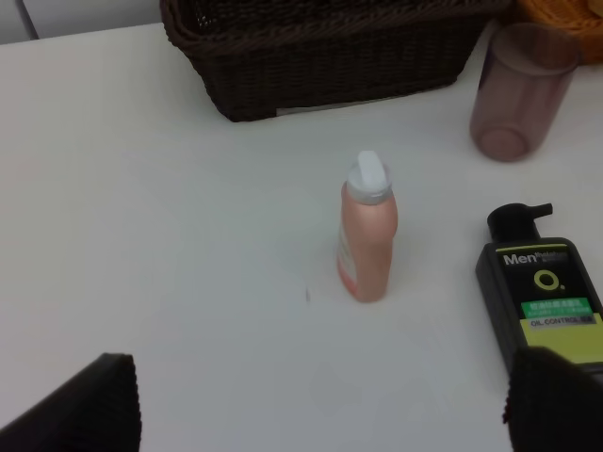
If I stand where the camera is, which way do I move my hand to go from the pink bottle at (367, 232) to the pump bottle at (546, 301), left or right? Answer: right
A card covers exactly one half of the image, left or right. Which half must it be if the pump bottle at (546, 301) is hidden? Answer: right
